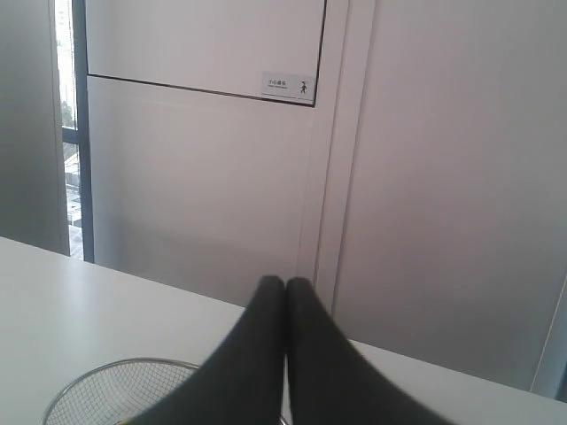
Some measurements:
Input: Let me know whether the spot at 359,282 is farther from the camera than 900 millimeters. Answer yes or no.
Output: yes
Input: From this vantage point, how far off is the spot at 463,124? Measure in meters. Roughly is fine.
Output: approx. 1.00 meters
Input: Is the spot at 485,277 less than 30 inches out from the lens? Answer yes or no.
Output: no
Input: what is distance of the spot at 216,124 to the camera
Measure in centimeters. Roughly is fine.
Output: approx. 122 centimeters
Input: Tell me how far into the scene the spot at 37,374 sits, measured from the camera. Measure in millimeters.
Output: approx. 667 millimeters
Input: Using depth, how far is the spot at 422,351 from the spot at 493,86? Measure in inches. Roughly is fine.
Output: approx. 28 inches
